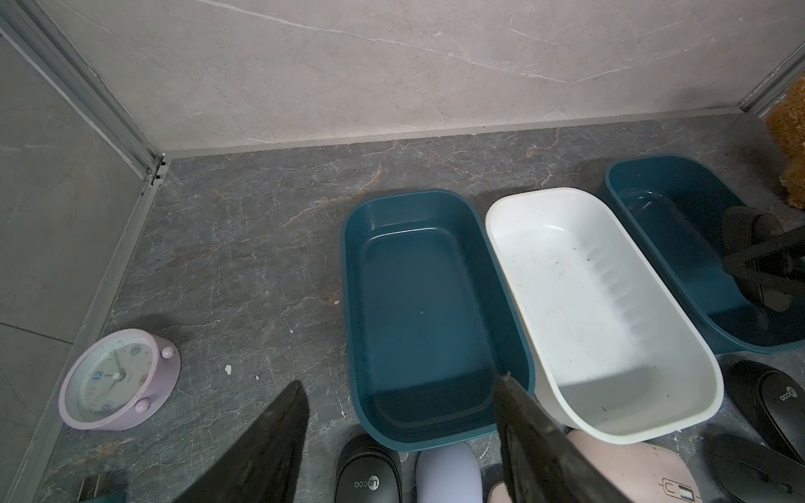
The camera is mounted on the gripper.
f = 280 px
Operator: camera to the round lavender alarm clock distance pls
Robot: ~10.9 inches
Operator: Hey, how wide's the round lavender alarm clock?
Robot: ~3.6 inches
